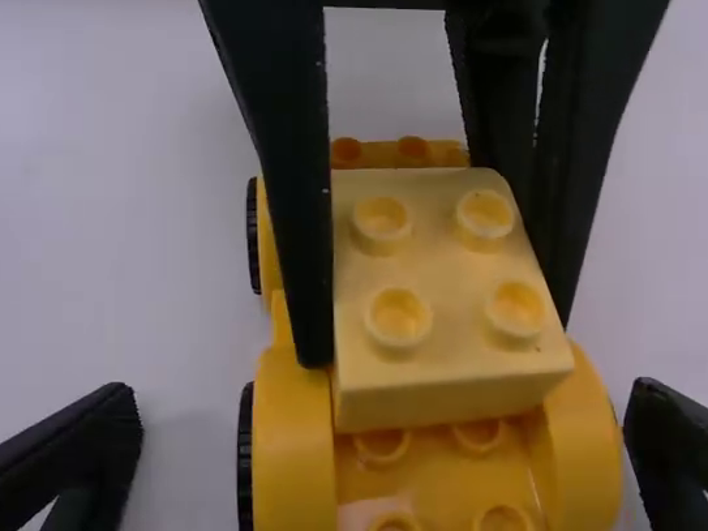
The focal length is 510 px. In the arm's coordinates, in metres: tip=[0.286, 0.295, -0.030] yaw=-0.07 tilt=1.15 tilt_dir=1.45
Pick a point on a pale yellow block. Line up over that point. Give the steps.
Pale yellow block: at (447, 283)
Where the gripper would land: (380, 411)
Gap right in the image ≈ 0.007 m
Gap up in the image ≈ 0.009 m
Image right, in the arm's axes = (cos(yaw), sin(yaw)) = (cos(-0.07), sin(-0.07)) = (0.998, -0.070)
Image up, in the arm's axes = (-sin(yaw), cos(yaw)) = (0.070, 0.998)
Move = gap right * image right + gap up * image up = 0.007 * (0.998, -0.070) + 0.009 * (0.070, 0.998) = (0.008, 0.008) m
Target = tip + move = (0.286, 0.295) + (0.008, 0.008) = (0.294, 0.303) m
Length of the move = sqrt(0.008^2 + 0.008^2) = 0.011 m
Lined up before moving (within 0.02 m)? 0.011 < 0.02, so yes
